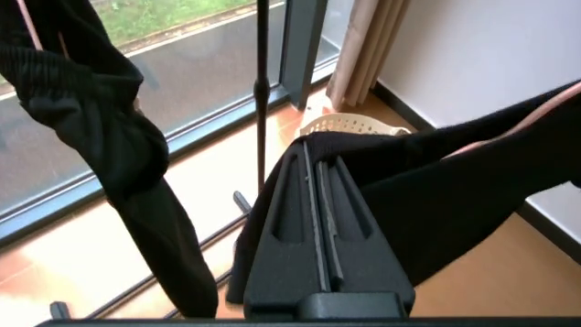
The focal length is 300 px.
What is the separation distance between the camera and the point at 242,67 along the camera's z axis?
1.430 metres

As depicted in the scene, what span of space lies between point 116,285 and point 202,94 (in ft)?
2.838

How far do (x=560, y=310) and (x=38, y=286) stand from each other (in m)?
2.036

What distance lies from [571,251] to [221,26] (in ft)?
5.939

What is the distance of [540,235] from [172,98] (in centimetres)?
180.8

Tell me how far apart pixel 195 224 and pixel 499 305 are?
51.11 inches

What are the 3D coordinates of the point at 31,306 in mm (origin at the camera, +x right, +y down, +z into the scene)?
(-916, 506, 1036)

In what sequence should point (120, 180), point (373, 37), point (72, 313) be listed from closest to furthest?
point (120, 180) < point (72, 313) < point (373, 37)

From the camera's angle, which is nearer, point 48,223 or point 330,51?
point 48,223

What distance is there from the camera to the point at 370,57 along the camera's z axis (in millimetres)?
1419

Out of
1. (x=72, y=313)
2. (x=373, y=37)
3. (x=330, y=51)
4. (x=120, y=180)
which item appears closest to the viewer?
(x=120, y=180)

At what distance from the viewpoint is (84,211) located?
126.0cm

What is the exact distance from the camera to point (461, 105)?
1.416 m

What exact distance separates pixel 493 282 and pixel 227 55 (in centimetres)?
151.3

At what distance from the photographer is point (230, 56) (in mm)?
1336

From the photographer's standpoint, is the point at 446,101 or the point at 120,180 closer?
the point at 120,180

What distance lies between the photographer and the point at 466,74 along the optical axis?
132.6cm

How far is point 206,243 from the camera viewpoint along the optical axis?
1.216 metres

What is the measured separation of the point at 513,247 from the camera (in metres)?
1.349

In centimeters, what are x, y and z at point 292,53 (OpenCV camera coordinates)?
(0.9, -54.1, 146.8)

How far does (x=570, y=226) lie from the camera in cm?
129.9

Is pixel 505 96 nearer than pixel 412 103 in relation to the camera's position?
Yes

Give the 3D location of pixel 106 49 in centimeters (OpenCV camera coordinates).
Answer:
(-21.3, -13.1, 34.1)
